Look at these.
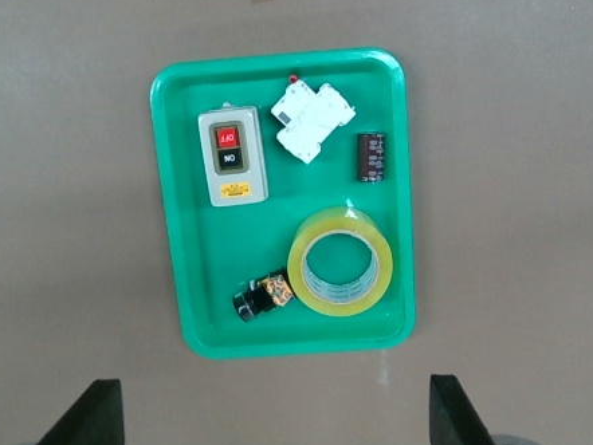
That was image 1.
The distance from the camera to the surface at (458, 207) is 0.575 meters.
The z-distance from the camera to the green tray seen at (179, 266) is 0.584 meters.
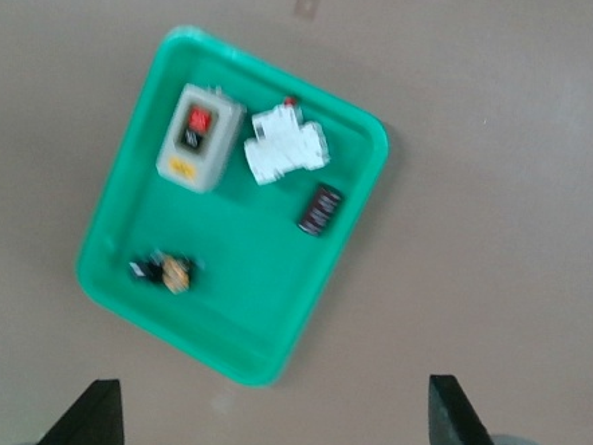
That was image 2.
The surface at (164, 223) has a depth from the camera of 0.605 meters.
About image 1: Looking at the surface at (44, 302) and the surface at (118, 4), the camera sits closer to the surface at (118, 4).
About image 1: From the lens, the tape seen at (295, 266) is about 0.553 meters away.
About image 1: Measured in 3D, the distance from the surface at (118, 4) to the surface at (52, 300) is 0.347 meters.
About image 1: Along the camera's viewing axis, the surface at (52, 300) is 0.624 meters out.
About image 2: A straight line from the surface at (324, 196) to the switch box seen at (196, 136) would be 0.143 meters long.
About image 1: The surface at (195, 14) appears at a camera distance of 0.529 meters.
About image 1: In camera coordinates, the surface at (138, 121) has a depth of 0.562 meters.
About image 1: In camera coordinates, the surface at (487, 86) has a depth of 0.537 meters.
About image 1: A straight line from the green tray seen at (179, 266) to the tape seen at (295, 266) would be 0.133 meters long.
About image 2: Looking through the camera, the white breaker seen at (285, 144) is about 0.527 meters away.
